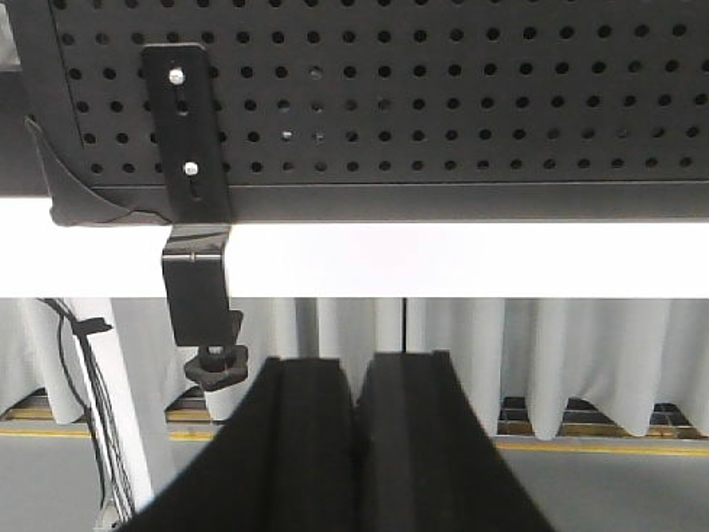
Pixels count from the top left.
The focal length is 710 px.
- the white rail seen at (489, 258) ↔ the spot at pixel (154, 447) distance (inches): 23.4
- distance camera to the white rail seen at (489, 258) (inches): 14.1
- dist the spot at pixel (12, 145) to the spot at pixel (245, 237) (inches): 5.5
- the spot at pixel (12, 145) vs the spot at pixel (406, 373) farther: spot at pixel (12, 145)
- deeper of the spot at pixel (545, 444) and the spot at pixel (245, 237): spot at pixel (545, 444)
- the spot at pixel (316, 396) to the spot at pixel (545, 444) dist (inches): 53.2
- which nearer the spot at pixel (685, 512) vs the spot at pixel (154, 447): spot at pixel (154, 447)
